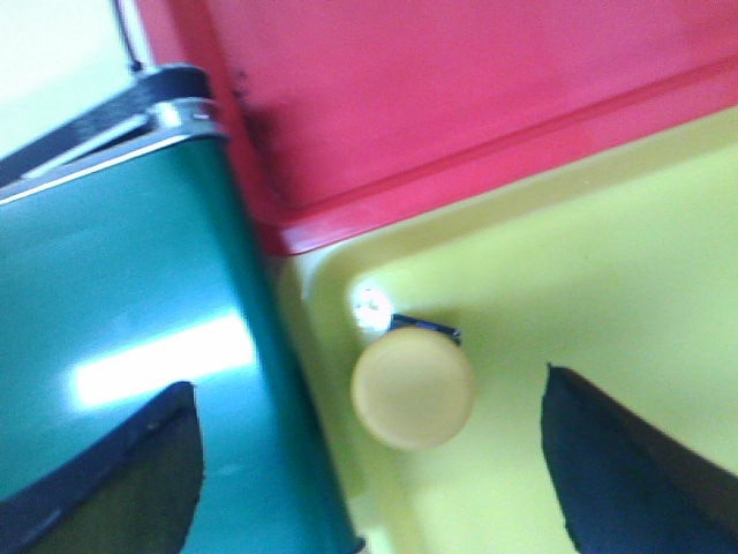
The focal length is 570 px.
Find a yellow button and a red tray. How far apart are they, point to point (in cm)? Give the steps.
Yellow button: pixel (412, 389), depth ≈ 17.4 cm
Red tray: pixel (461, 94), depth ≈ 25.0 cm
Gap across the image ≈ 11.6 cm
Depth gap = 25.0 − 17.4 = 7.6 cm
Straight-line distance = √(gap across the image² + depth gap²) = √(11.6² + 7.6²) = 13.9 cm
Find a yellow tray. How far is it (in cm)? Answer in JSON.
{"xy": [600, 266], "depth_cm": 24.5}
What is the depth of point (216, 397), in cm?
18.6
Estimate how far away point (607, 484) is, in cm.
9.1
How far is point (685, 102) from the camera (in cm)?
21.2
